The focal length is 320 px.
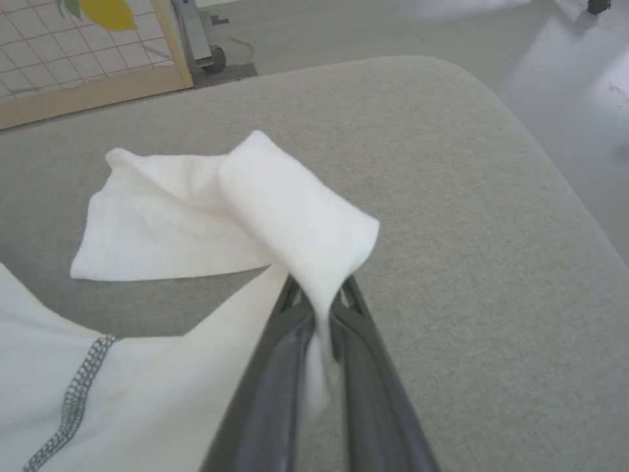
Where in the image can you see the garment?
[289, 210]

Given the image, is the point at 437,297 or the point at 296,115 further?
the point at 296,115

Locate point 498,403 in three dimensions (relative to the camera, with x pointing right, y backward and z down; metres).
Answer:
(0.108, -0.188, 0.098)

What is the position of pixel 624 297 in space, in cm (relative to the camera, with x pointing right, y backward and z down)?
(21.1, -21.6, 4.2)

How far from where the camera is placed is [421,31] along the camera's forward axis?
918mm

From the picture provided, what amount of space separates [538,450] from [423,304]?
9.9 cm

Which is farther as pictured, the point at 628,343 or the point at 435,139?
the point at 435,139

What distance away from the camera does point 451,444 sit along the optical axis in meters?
0.179

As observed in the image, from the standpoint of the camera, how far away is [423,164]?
0.260m

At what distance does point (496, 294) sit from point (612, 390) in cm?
8.4

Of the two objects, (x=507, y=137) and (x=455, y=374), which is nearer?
(x=455, y=374)

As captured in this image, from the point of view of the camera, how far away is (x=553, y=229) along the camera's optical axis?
23.8 cm

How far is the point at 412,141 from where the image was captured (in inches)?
10.58

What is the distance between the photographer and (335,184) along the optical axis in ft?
0.807

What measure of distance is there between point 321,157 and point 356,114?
5.6cm

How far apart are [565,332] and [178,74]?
796 mm

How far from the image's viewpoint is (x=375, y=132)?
0.888 ft

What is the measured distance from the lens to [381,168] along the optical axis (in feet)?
0.839
